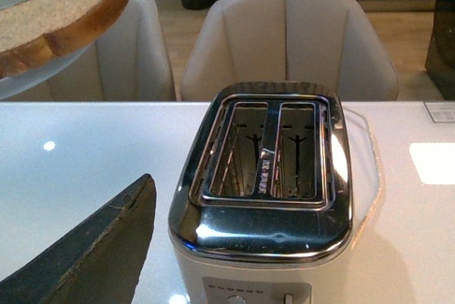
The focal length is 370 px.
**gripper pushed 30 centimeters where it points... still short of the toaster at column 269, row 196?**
No.

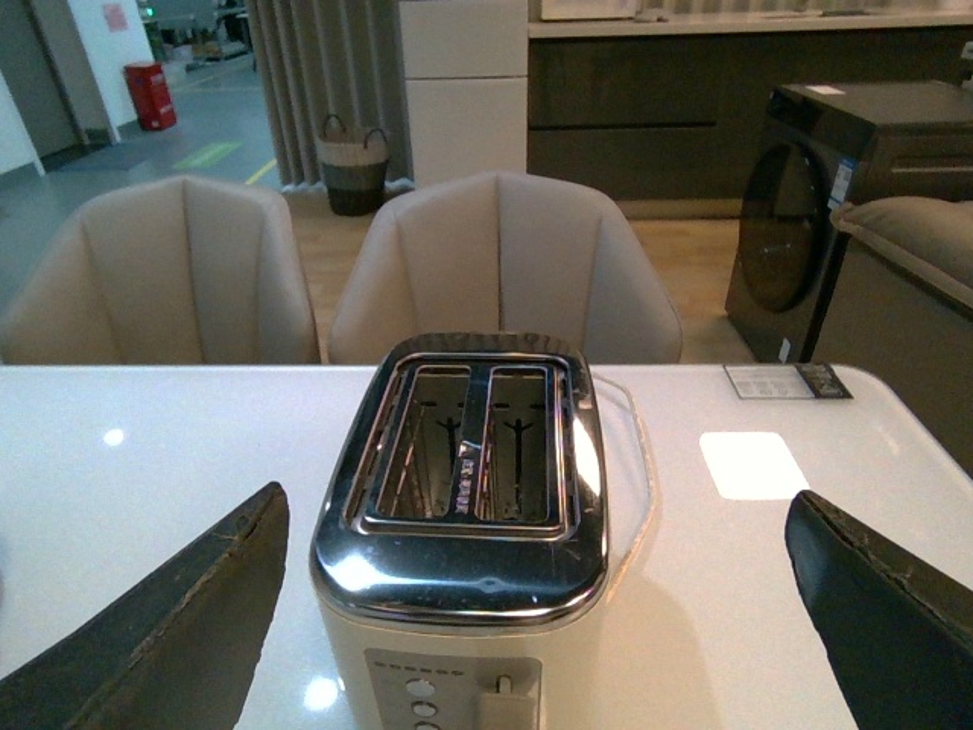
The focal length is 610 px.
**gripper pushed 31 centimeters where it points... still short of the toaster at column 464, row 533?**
No.

